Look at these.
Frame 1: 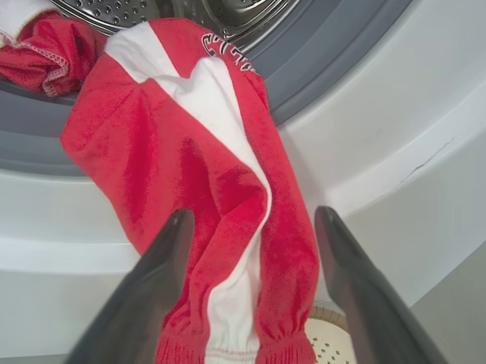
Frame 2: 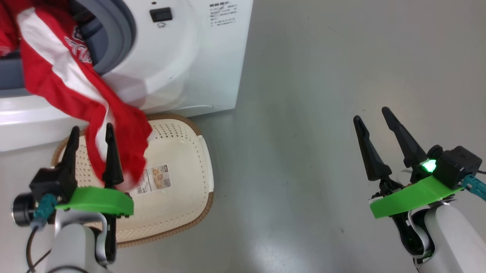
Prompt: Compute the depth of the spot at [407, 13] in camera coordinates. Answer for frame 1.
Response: 14.4 centimeters

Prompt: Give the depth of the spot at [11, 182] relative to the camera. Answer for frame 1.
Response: 20.4 centimeters

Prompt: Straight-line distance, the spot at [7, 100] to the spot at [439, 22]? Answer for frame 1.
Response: 25.2 centimeters

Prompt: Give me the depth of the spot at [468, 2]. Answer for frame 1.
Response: 13.7 centimeters

